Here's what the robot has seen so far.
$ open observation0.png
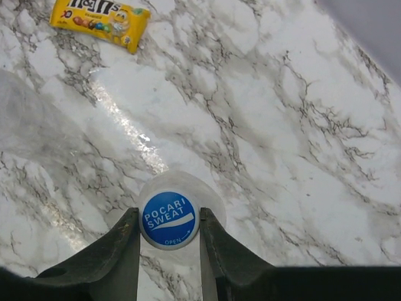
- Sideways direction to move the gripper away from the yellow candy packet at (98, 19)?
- right
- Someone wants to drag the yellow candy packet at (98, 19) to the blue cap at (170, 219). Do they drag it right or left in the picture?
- right
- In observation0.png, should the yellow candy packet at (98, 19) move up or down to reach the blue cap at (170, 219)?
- down
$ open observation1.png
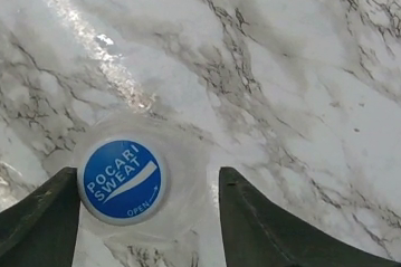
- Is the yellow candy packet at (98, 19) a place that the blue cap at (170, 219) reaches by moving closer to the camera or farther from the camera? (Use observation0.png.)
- farther
